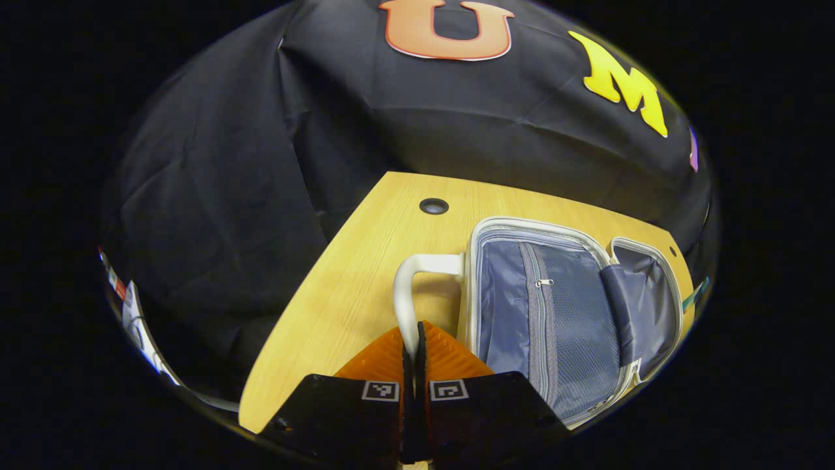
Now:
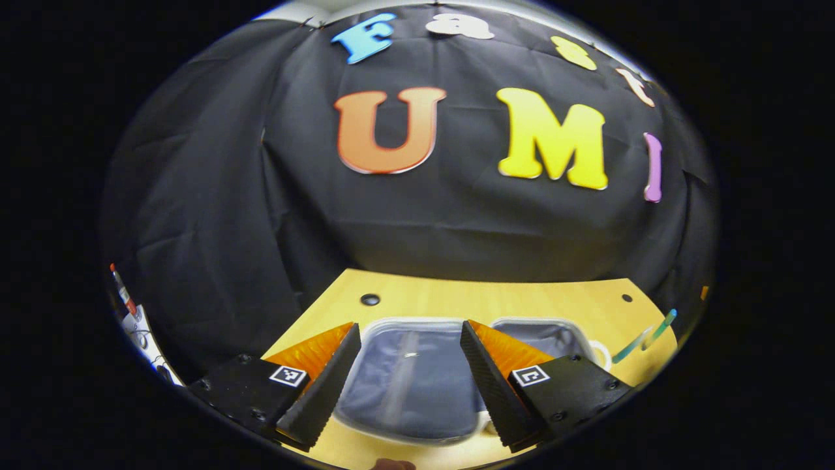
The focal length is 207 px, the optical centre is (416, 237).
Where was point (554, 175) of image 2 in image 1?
[631, 107]
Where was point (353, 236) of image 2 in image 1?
[402, 128]
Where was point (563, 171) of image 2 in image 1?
[637, 107]
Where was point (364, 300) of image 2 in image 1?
[424, 208]
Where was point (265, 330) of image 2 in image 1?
[281, 270]
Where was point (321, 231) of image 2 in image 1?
[355, 126]
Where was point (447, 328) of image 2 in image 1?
[565, 244]
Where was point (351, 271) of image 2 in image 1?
[395, 174]
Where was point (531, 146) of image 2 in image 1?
[609, 77]
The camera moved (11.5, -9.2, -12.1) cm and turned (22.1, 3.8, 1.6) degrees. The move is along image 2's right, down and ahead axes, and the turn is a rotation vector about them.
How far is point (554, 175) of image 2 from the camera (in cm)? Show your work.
Match in image 1: (631, 107)
Lens distortion: too large to triangulate
Estimated depth ~ 42.1 cm
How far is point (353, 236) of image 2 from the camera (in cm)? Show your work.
Match in image 1: (402, 128)
Lens distortion: too large to triangulate
Estimated depth ~ 56.0 cm
